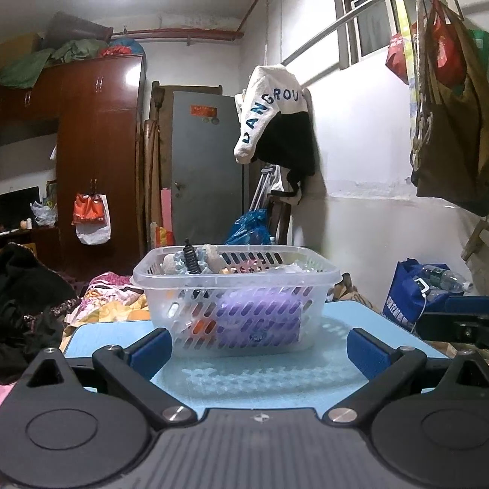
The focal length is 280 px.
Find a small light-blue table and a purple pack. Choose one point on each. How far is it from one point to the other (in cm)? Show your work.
Small light-blue table: pixel (259, 376), depth ≈ 34.6 cm
Purple pack: pixel (259, 320), depth ≈ 37.4 cm
Offset in the image plane ≈ 7.1 cm
Depth offset = 37.4 - 34.6 = 2.8 cm
Total distance = √(offset in the image plane² + depth offset²) = √(7.1² + 2.8²) = 7.6 cm
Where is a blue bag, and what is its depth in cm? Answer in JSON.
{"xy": [413, 297], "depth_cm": 74.2}
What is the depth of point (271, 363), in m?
0.377
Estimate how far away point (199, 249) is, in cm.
46.4
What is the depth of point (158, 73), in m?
2.373
